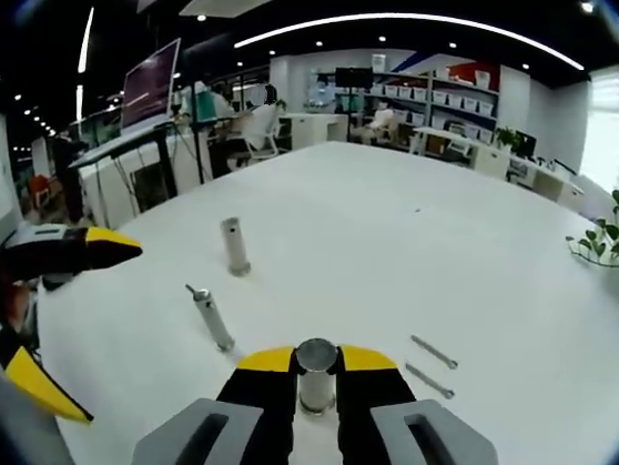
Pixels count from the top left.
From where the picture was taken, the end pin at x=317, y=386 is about 103 millimeters away.
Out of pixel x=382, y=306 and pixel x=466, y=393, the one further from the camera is pixel x=382, y=306.
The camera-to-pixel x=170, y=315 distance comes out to 199 millimeters.
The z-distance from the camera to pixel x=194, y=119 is 1508 millimeters.
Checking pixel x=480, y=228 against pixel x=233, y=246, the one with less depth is pixel x=233, y=246.
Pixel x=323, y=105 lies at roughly 4606 millimeters from the camera.
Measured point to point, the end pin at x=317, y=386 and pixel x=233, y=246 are 174 millimeters apart.
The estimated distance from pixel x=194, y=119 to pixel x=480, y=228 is 1879 millimeters.
